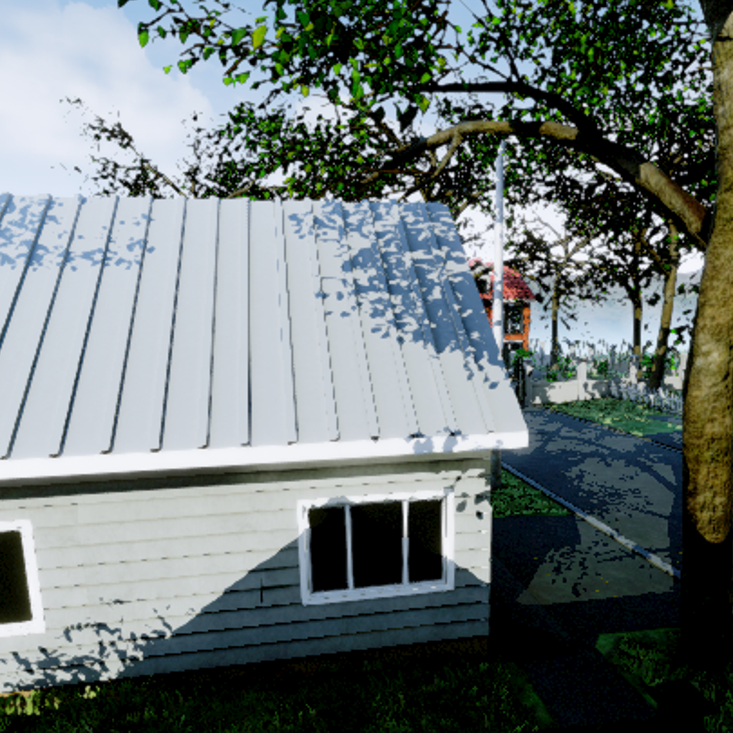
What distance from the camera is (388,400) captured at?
7066 mm

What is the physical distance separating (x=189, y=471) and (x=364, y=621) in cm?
297

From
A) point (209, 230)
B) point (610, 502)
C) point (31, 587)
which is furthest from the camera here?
point (610, 502)

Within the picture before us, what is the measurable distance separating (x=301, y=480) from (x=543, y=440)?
1752 cm

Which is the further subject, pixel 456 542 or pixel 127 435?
pixel 456 542

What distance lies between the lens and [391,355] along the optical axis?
7.59 meters

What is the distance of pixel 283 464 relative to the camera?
6994 mm

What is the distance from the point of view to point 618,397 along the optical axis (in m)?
32.2

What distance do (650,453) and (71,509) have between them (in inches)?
749

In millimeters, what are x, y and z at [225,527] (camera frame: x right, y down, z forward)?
(-1708, 1971, 6946)

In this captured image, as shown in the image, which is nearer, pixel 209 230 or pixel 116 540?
pixel 116 540

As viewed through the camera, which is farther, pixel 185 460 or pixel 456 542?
pixel 456 542

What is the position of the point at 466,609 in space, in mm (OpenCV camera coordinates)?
(1349, 3282, 7484)

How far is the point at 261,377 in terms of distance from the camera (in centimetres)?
716

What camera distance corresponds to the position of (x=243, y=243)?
8.83 m

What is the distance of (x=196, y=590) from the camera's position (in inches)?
273

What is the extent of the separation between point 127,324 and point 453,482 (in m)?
4.59

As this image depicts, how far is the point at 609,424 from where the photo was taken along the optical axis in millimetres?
25828

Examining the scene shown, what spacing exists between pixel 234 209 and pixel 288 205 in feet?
2.80

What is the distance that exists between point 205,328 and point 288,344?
1.09 metres

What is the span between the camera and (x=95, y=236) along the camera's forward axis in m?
8.71

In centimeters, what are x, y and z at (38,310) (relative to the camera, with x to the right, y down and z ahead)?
(-413, -68, 761)

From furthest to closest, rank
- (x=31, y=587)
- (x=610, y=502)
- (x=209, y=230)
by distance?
(x=610, y=502), (x=209, y=230), (x=31, y=587)
